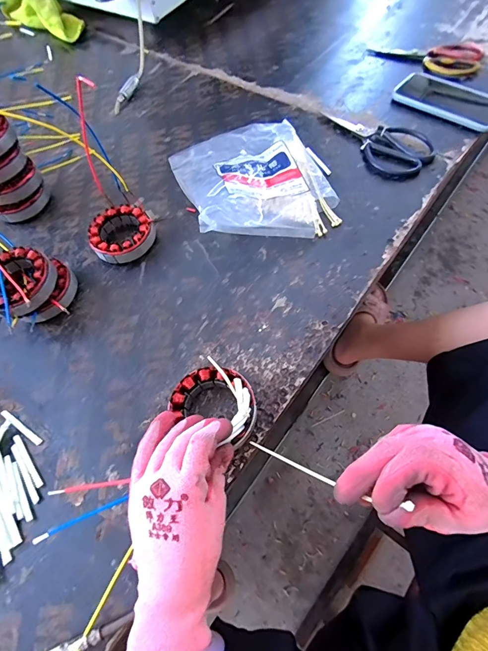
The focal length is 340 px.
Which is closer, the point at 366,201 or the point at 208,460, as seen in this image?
the point at 208,460

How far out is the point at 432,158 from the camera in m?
0.50

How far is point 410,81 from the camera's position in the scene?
1.918ft

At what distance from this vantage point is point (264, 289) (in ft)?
1.42

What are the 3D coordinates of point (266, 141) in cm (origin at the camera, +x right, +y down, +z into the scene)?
(3.6, -29.3, 54.8)

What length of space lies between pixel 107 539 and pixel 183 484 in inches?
5.79

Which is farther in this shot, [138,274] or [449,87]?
[449,87]

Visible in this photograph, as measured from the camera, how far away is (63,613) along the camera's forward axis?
11.81 inches

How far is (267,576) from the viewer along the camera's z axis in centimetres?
77.0

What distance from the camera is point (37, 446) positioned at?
1.205ft

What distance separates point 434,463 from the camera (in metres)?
0.21

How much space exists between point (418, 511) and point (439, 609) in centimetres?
19.3

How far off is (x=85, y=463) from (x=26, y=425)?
0.280 ft

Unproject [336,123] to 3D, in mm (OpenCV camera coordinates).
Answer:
(150, -327, 558)

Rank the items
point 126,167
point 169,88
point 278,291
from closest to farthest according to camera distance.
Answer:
1. point 278,291
2. point 126,167
3. point 169,88

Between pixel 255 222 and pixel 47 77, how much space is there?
642mm

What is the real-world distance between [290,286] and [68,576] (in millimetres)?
374

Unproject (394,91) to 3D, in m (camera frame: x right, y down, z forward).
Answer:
(0.255, -0.397, 0.584)

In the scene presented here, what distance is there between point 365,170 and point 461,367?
0.34 metres

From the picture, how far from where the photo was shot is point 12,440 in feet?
1.21

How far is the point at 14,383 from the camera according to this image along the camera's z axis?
40.6 centimetres

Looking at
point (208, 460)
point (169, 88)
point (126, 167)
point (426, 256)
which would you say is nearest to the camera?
point (208, 460)

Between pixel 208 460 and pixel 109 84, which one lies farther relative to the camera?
pixel 109 84
